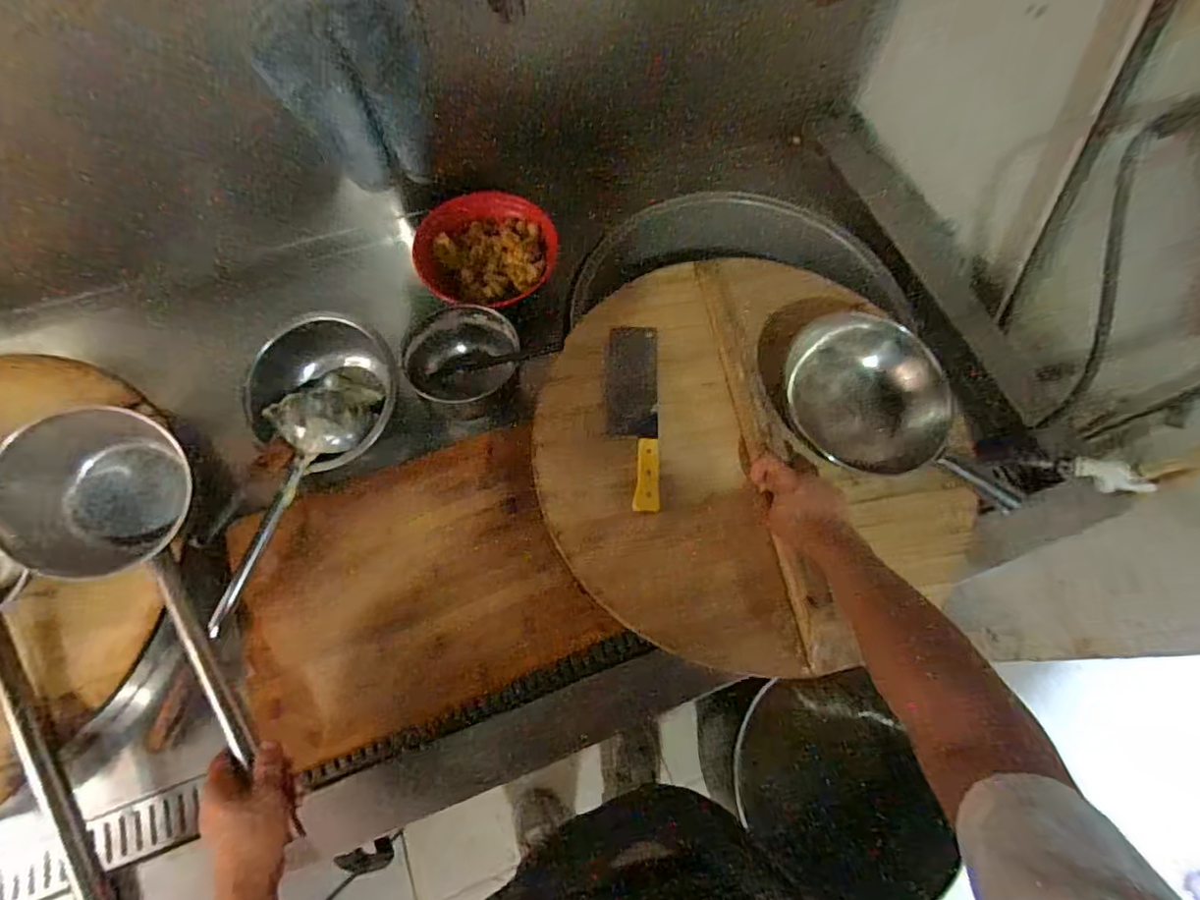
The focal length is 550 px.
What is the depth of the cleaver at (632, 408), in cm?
71.4
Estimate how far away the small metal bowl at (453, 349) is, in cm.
78.6
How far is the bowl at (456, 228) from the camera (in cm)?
82.8
